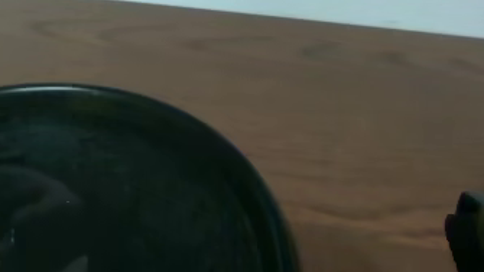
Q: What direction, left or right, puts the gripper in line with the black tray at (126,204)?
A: My answer: left.
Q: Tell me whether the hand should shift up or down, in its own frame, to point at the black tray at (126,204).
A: Go down.
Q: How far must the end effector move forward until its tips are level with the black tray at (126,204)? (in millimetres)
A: 178 mm.
